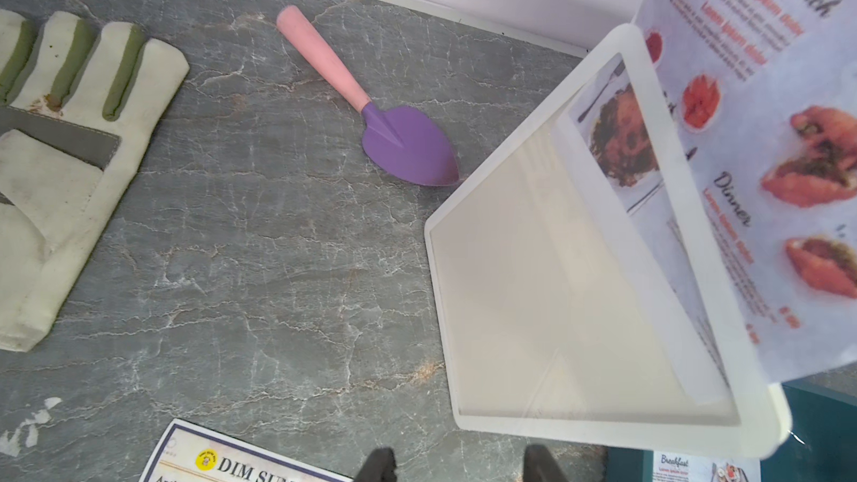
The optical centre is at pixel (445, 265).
[request] What would the camera-frame (x right, y down, z forward) coordinates of the purple trowel be, in cm, if you shifted the origin to the gripper's fingertips?
[reply] (-4.4, -15.8, 25.4)
[request] If the gripper had to move its fingertip point to the glove, what x, y, z displacement in cm along the camera axes (x right, y down, z forward) would that be?
[reply] (-31.9, -17.4, 19.5)
